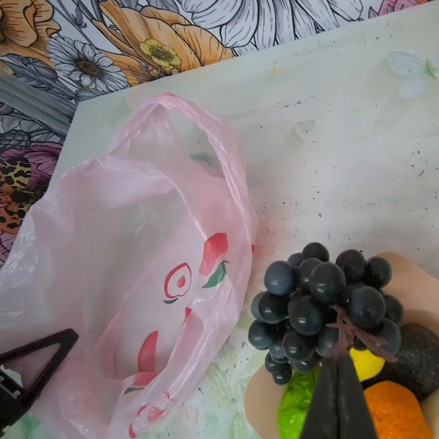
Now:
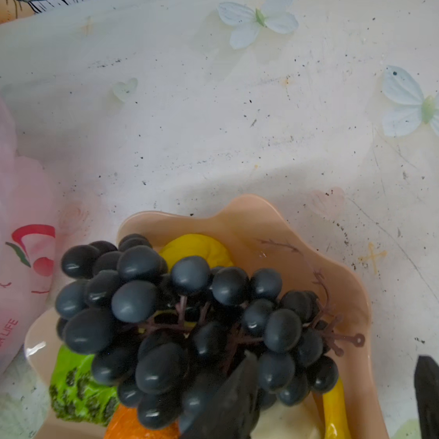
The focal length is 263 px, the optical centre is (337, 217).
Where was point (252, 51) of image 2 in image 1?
[420, 102]
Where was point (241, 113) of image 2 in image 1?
[409, 162]
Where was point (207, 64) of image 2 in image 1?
[377, 112]
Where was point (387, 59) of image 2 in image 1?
out of view
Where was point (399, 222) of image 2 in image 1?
out of view
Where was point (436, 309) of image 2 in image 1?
out of view
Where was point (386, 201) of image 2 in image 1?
out of view
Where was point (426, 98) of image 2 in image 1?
out of view
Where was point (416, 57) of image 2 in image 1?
out of view
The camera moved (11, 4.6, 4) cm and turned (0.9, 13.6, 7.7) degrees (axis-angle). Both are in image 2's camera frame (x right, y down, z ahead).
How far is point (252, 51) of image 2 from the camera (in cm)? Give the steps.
In image 1: (420, 102)
Lens distortion: small, but non-square pixels can throw off triangulation
Estimated depth ≈ 32.1 cm
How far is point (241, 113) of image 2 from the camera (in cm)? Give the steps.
In image 1: (409, 162)
Lens distortion: small, but non-square pixels can throw off triangulation
Estimated depth ≈ 29.8 cm
